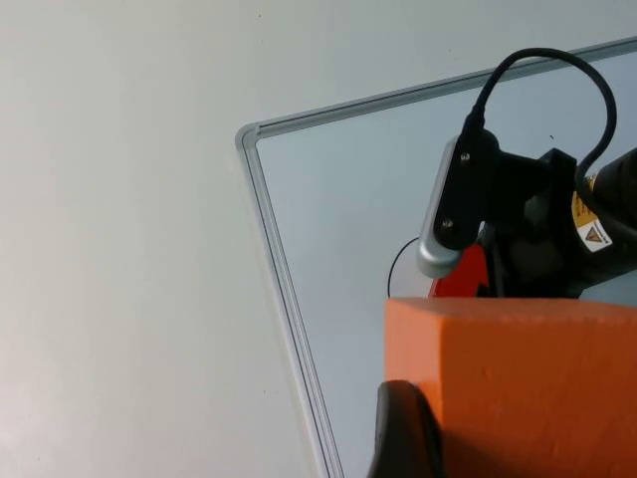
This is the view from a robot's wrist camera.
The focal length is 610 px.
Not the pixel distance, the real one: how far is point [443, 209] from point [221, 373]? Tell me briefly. Straight line: 0.233 meters.
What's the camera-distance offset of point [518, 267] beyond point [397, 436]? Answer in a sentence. I'd say 0.285 meters.
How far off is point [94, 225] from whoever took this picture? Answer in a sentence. Point [94, 225] sits about 0.520 meters away.
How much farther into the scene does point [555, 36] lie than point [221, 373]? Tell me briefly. Around 0.132 meters, I think.
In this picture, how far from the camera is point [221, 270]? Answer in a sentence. I'd estimate 0.503 meters.
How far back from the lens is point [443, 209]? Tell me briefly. About 0.326 meters from the camera.
